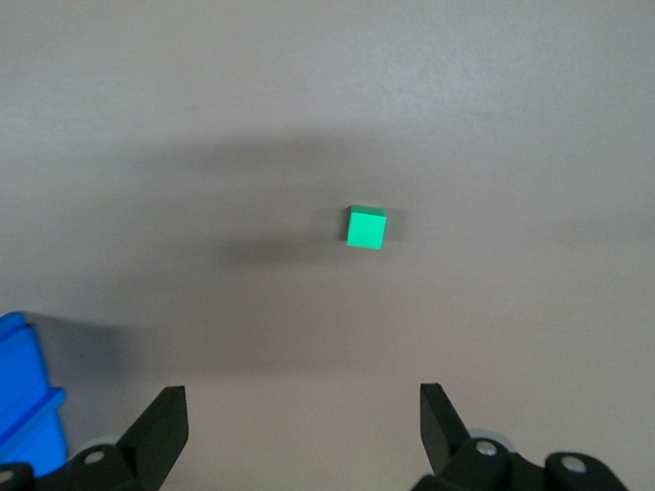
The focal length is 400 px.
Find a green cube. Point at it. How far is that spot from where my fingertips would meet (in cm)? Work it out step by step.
Where the fingertips would meet: at (304, 391), depth ~ 16.4 cm
Green cube: at (366, 220), depth ~ 40.5 cm
Ahead = object depth - fingertip depth = 40.5 - 16.4 = 24.1 cm
Right of the fingertips ~ 4.8 cm
Down from the fingertips ~ -8.7 cm
Straight-line distance = sqrt(ahead**2 + right**2 + down**2) = sqrt(24.1**2 + 4.8**2 + (-8.7)**2) = 26.1 cm
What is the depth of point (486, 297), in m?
0.452
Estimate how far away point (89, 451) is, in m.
0.104
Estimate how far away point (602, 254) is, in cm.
42.8
